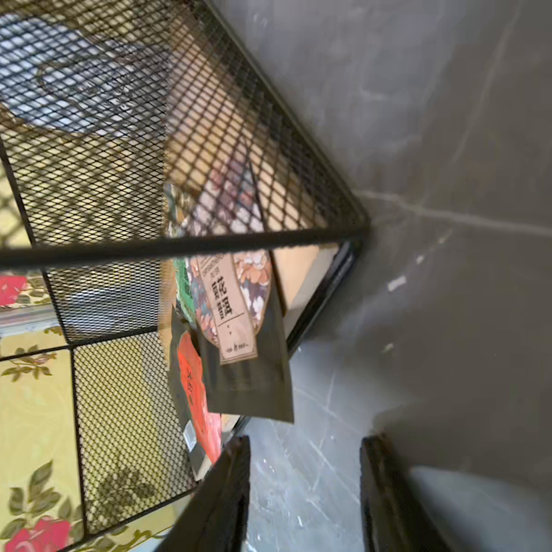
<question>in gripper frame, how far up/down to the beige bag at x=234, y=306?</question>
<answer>1.0 in up</answer>
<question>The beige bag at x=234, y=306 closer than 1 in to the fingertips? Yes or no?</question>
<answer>no</answer>
